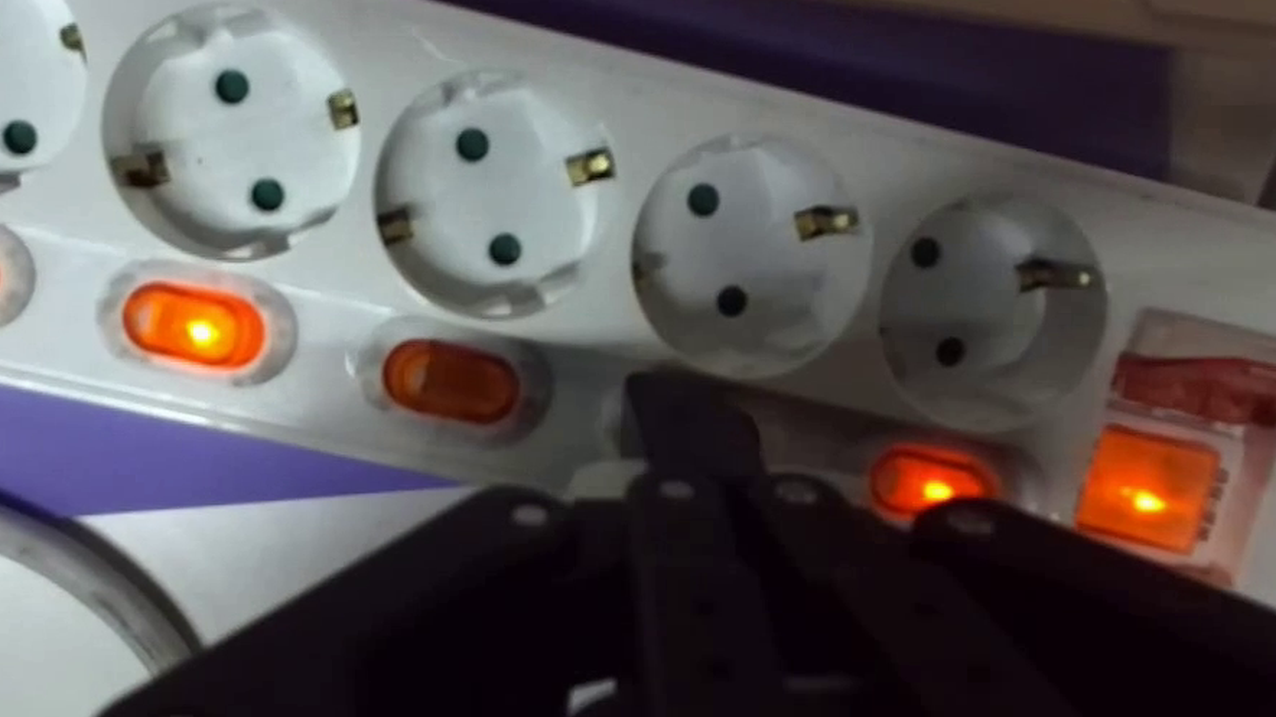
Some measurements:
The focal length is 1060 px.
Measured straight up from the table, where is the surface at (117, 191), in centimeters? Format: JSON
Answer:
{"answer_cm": 3.5}
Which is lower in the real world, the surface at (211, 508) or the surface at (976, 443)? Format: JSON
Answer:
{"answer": "surface at (211, 508)"}
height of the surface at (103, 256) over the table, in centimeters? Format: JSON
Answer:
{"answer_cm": 3.5}
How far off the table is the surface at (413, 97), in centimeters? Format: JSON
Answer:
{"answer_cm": 3.7}
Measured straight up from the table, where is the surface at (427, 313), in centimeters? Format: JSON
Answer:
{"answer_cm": 3.8}
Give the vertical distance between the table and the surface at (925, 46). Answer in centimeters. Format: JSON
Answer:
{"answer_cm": 0.0}
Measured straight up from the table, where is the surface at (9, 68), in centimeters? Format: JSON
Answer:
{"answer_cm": 2.1}
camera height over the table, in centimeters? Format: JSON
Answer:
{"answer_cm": 20.7}
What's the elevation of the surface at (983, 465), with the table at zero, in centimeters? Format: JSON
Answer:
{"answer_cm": 3.8}
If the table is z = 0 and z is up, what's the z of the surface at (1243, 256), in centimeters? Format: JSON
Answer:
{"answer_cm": 4.0}
